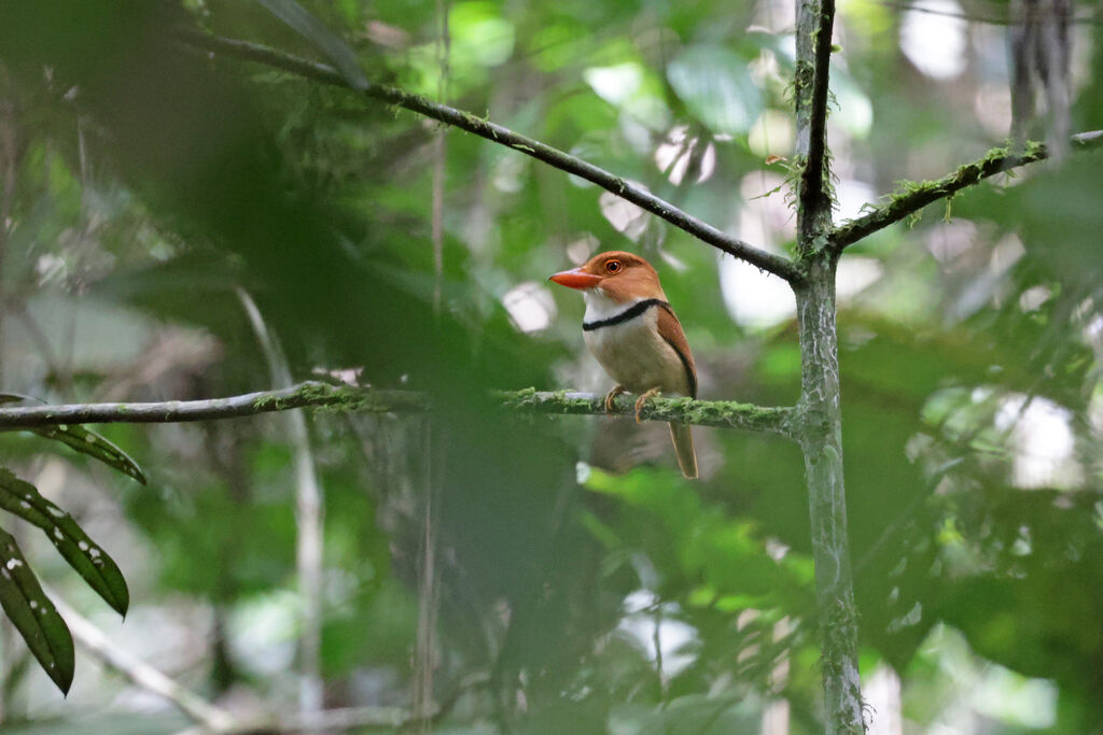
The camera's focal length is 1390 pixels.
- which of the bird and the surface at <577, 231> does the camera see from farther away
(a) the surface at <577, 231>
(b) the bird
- (a) the surface at <577, 231>
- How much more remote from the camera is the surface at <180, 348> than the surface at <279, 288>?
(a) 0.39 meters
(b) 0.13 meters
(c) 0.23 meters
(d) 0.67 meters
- (d) 0.67 meters
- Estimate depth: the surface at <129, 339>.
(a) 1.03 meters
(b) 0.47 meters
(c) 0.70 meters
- (a) 1.03 meters
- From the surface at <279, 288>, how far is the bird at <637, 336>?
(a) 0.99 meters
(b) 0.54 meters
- (b) 0.54 meters
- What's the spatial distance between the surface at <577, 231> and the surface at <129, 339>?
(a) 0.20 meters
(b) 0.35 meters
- (b) 0.35 meters
